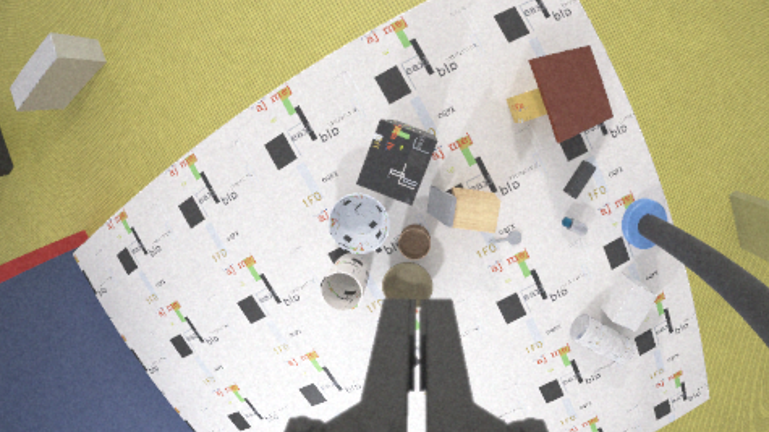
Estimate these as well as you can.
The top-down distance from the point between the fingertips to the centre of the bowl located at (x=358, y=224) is 144 mm.
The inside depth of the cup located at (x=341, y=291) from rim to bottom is 93 mm.
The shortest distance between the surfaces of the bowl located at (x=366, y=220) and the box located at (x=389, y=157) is 47 mm.
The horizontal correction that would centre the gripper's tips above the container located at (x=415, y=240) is 132 mm.
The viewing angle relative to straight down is 14 degrees.
